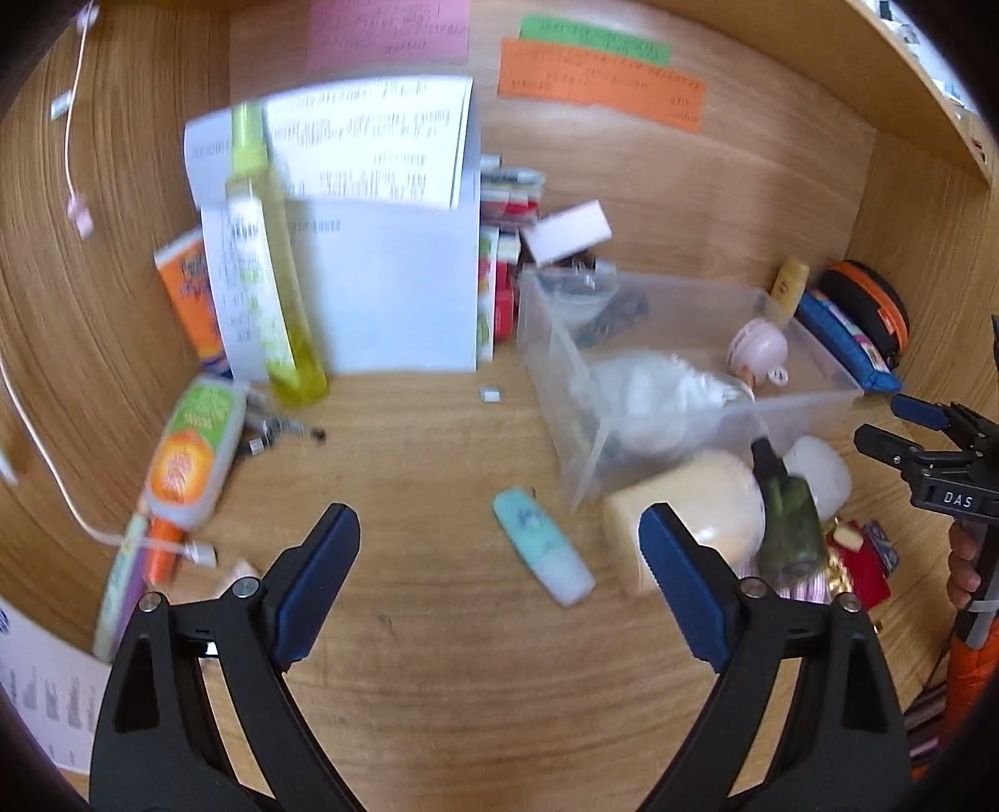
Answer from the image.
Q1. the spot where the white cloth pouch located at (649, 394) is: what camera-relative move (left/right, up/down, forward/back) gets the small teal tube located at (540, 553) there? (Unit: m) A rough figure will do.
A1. right 0.07, up 0.08, forward 0.04

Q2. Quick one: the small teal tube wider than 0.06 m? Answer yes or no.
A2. No

